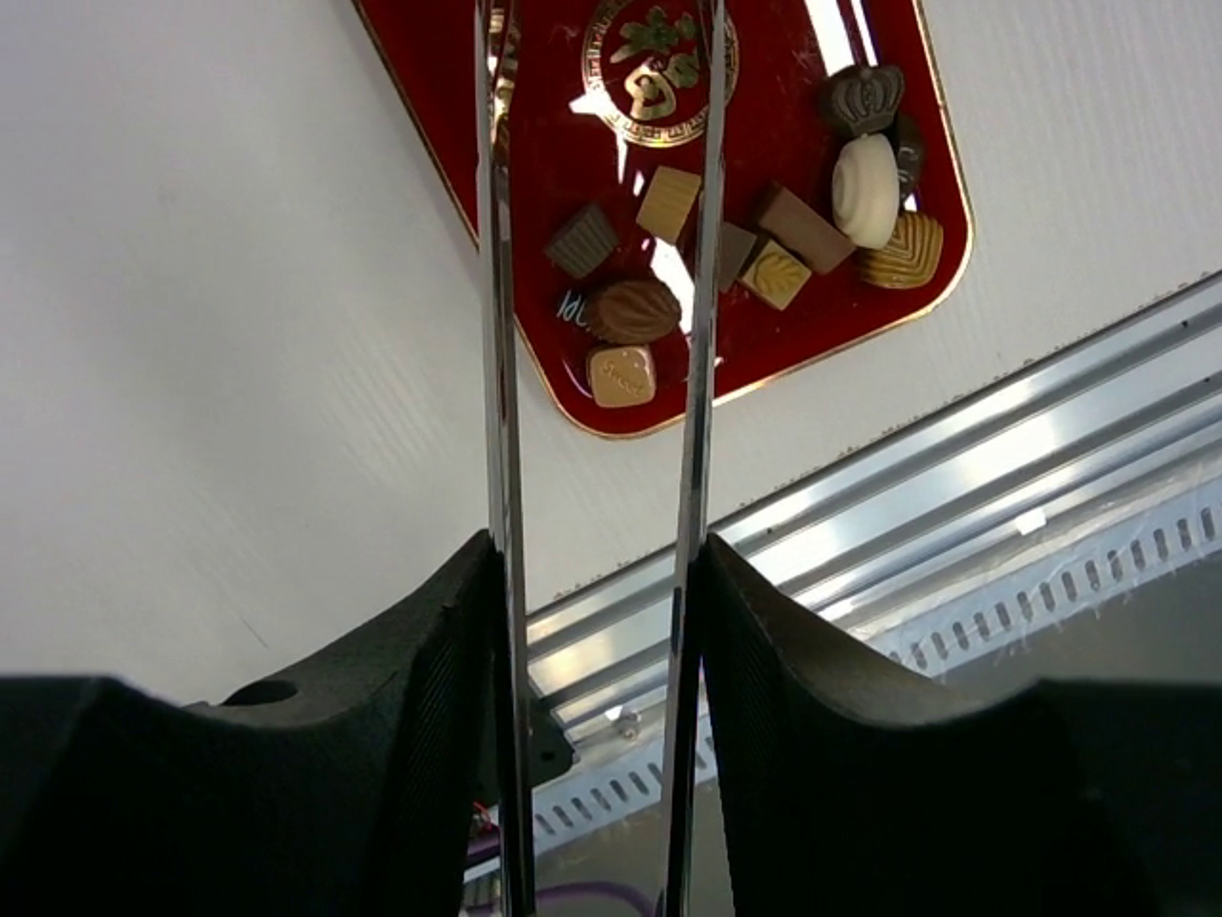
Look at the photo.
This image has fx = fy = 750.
Prompt: To end up at the red tray at pixel (569, 161), should the tan square at pixel (774, 276) be nudged left or right?
Response: Left.

Prompt: The chocolate at pixel (787, 218) stays put; if you carried the red tray at pixel (569, 161) there, would you move it right or left across the image?
Response: Right.

Prompt: Which way does the tan square at pixel (774, 276) have to go in the picture to reach the gold emblem at pixel (642, 67)? Up or down?
Response: Up.

Prompt: is a 0.03 m opening between the fingers wide enough for the tan square at pixel (774, 276)? Yes or no?
Response: Yes.

Prompt: Express, in the camera's frame, the shift needed to bring the gold emblem at pixel (642, 67) to the location of the chocolate at pixel (787, 218): left/right, up/down, forward/back.
Response: 0.051 m right, 0.052 m down, 0.003 m forward.

